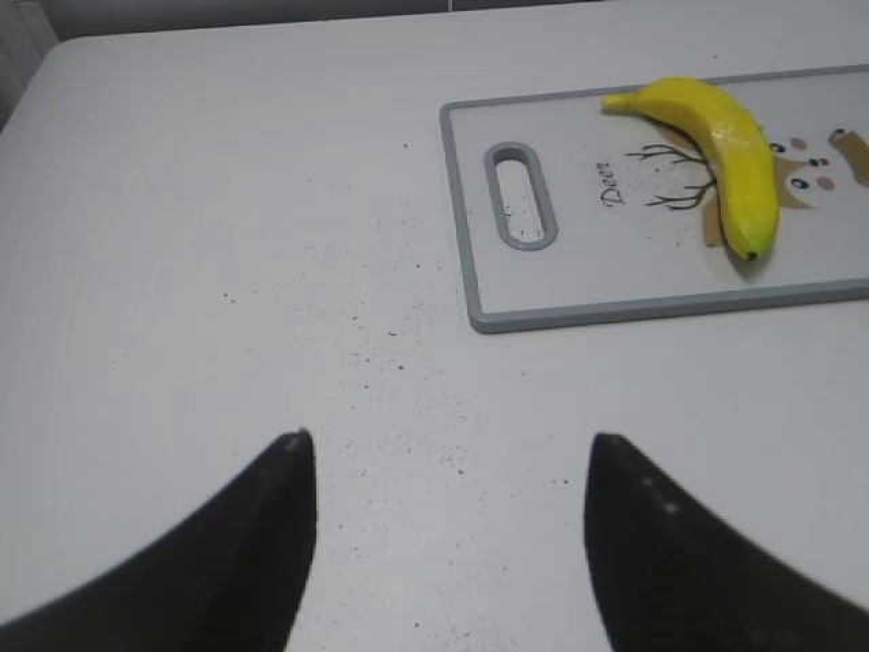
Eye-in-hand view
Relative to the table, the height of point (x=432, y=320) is 0 centimeters.
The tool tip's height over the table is 21 centimeters.
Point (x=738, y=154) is 4 centimeters above the table.
